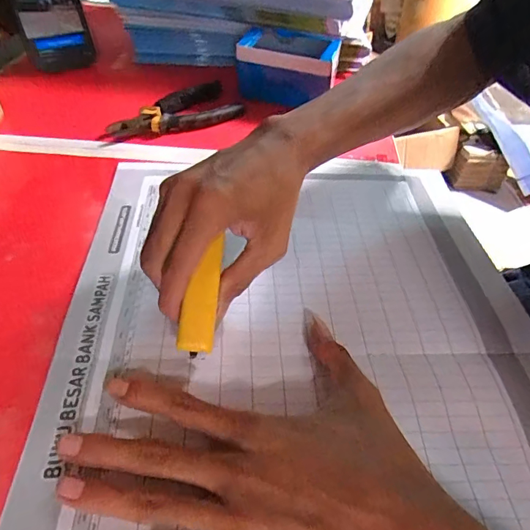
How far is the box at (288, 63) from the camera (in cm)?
54.0
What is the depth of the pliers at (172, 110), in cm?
49.3
